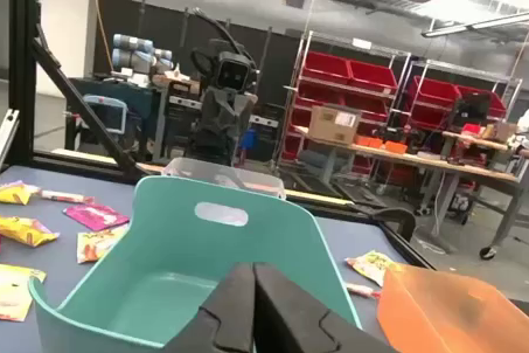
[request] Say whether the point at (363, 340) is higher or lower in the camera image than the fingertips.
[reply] lower
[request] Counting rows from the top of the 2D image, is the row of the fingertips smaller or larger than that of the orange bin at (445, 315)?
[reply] smaller
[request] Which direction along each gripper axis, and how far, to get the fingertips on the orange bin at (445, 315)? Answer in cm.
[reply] right by 26.3, down by 21.9, forward by 28.6
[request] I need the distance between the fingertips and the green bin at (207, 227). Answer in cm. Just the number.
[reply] 31.9
